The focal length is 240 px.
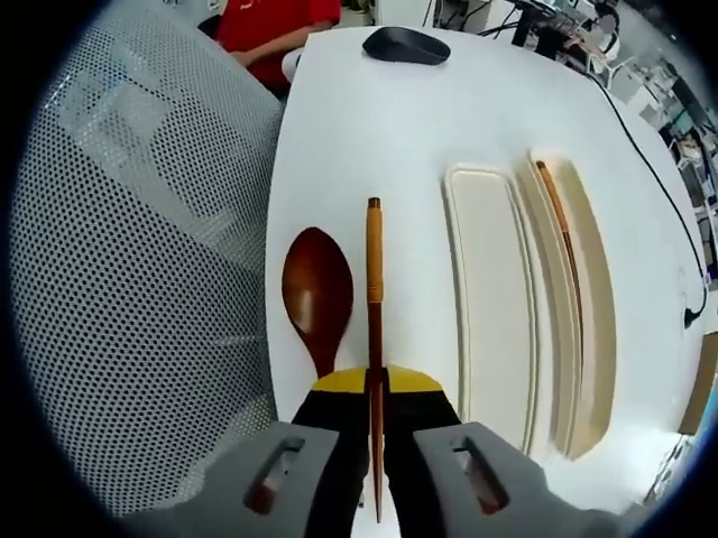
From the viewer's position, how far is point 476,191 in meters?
0.150

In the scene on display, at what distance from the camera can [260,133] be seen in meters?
0.166

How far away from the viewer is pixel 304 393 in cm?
12.2

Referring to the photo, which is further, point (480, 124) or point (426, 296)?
point (480, 124)

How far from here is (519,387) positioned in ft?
0.383

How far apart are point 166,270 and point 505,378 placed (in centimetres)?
20.9

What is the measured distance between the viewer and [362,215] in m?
0.148

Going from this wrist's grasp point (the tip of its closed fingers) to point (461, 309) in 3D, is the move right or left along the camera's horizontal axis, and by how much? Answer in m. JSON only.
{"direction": "right", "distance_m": 0.043}

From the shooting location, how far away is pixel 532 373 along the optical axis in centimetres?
11.8

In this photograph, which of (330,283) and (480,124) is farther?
(480,124)

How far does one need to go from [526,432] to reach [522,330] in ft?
0.261

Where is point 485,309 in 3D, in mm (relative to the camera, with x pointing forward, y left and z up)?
(131, -70, -29)

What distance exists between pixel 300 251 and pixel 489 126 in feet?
0.628

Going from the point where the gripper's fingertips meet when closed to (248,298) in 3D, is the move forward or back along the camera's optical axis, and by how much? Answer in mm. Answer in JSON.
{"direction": "forward", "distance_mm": 21}

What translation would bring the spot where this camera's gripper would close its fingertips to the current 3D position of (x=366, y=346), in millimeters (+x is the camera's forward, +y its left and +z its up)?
(1, 14, 8)

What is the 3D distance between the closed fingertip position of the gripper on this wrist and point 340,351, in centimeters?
2.9

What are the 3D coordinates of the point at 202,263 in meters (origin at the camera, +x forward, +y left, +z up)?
(0.117, 0.101, -0.001)

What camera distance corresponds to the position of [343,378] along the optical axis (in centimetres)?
9.4

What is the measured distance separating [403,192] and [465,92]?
0.488 ft

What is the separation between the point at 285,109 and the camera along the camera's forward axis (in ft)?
0.589

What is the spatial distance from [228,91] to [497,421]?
1.013ft

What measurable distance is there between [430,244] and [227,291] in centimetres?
13.3

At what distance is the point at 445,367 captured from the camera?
0.124 metres

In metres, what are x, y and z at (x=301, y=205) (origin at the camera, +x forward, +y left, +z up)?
(0.152, 0.046, 0.038)

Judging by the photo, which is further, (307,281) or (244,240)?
(244,240)
